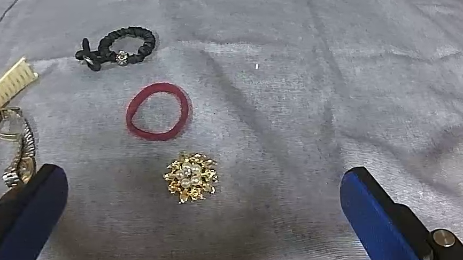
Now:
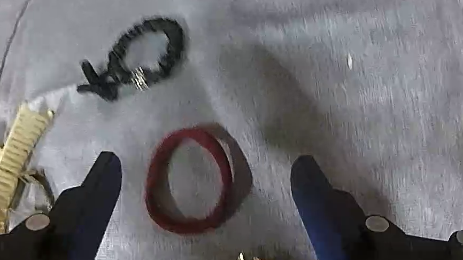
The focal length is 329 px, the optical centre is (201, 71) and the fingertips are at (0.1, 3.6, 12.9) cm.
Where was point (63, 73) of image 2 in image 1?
[51, 51]
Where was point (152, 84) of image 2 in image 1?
[130, 63]
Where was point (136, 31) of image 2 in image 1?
[122, 32]
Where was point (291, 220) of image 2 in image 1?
[218, 140]
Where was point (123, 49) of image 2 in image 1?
[111, 40]
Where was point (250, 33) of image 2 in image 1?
[200, 45]
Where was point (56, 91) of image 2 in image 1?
[45, 60]
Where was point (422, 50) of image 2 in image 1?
[301, 68]
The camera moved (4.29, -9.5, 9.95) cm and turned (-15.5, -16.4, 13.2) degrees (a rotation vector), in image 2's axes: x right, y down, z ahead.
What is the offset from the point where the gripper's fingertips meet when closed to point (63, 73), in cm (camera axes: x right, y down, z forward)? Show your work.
In image 1: (51, 51)
Lens distortion: noticeable, but triangulation still works here
Corrected for the turn = (51, 51) rotated by (15.5, 16.4, -13.2) degrees = (140, -13)
Parallax in y = -13 − 73 = -86 px
Pixels from centre = -13 − 71 = -84 px
Depth = (focal length × move down − pixels from centre × move ahead) / parallax = (329 × (-9.5) − (-84) × 9.95) / (-86) = (-3125.5 − (-835.8)) / (-86) = -2289.7 / (-86) = 26.6 cm
Right of the camera ≈ -11.9 cm
Down from the camera ≈ 0.2 cm
Offset = (right, down, depth) − fingertips = (-11.9, 0.2, 26.6) − (0.1, 3.6, 12.9) = (-12.0, -3.4, 13.7) cm
Between the fingers? no
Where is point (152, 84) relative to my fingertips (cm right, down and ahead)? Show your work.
In image 1: (130, 63)
Lens distortion: small
Corrected for the turn = (130, 63) rotated by (15.5, 16.4, -13.2) degrees = (214, -21)
Parallax in y = -21 − 84 = -105 px
Pixels from centre = -21 − 71 = -92 px
Depth = (focal length × move down − pixels from centre × move ahead) / parallax = (329 × (-9.5) − (-92) × 9.95) / (-105) = (-3125.5 − (-915.4)) / (-105) = -2210.1 / (-105) = 21.0 cm
Right of the camera = (x − centre x) × depth / focal length = (152 − 201) × 21.0 / 329 = -3.1 cm
Down from the camera = (y − centre y) × depth / focal length = (84 − 71) × 21.0 / 329 = 0.8 cm
Offset = (right, down, depth) − fingertips = (-3.1, 0.8, 21.0) − (0.1, 3.6, 12.9) = (-3.2, -2.8, 8.1) cm
Between the fingers? no
